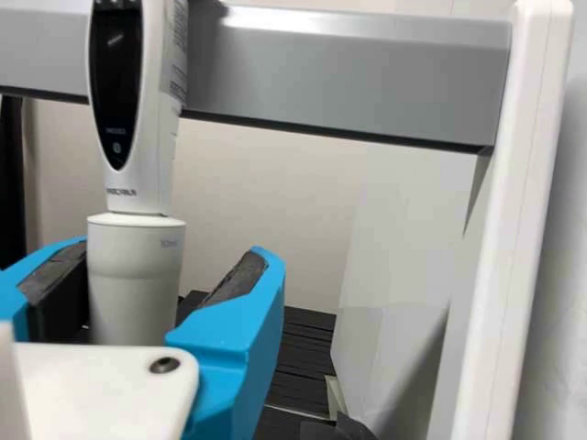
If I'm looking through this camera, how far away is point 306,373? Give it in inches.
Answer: Point 306,373 sits about 21.9 in away.
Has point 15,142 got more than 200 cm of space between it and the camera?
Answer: no
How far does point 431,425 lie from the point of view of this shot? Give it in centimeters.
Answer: 17.7 cm, roughly.
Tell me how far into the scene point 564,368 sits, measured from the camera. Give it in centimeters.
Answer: It's 16.5 cm away.
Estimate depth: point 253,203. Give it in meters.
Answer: Roughly 0.826 m.
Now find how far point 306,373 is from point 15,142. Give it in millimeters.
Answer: Looks like 921 mm.
